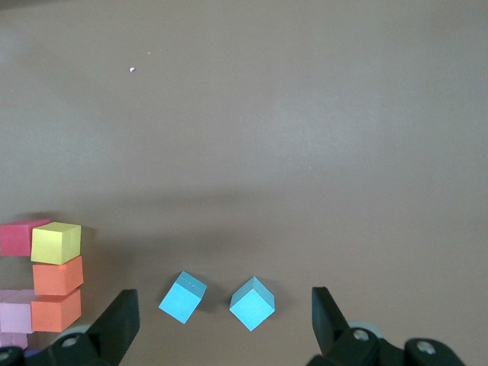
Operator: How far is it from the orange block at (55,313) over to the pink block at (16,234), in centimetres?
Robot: 16.5 centimetres.
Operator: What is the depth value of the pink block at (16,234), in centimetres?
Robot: 55.0 centimetres.
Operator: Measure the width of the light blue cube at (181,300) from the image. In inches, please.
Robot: 2.3 inches.
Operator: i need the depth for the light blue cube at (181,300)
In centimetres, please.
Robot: 54.6 centimetres.
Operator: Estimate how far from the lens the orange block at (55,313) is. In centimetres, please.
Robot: 55.4 centimetres.
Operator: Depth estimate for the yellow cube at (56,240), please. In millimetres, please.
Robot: 545 millimetres.
